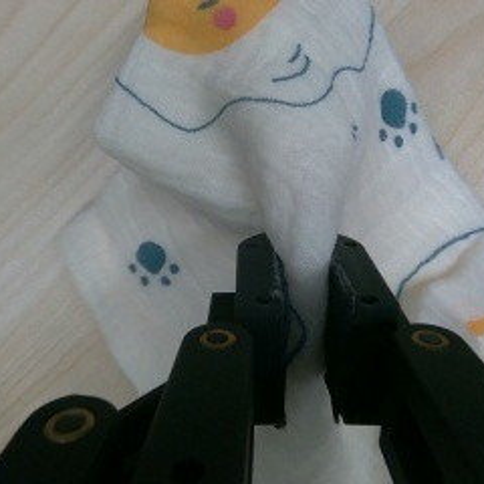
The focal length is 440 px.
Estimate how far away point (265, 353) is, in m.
0.08
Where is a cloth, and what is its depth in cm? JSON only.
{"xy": [263, 128], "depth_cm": 9.4}
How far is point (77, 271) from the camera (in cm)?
15.4
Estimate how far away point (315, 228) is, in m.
0.09
